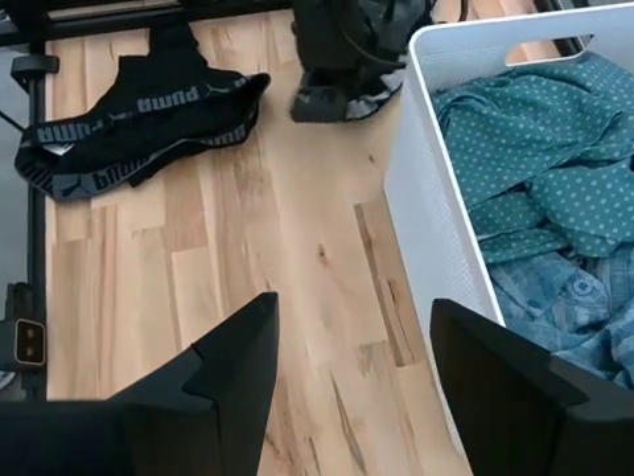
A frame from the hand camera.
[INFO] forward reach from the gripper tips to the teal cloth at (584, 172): 23 cm.
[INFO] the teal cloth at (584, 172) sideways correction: Right: 19 cm.
